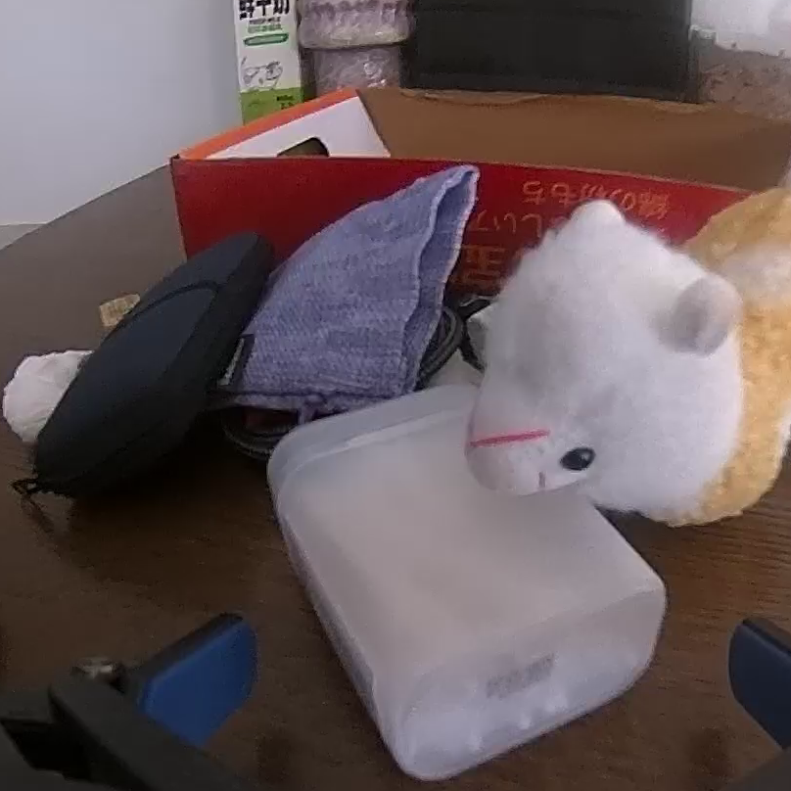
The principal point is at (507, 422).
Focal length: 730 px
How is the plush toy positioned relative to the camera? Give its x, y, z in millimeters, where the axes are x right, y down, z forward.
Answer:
(32, -15, 145)
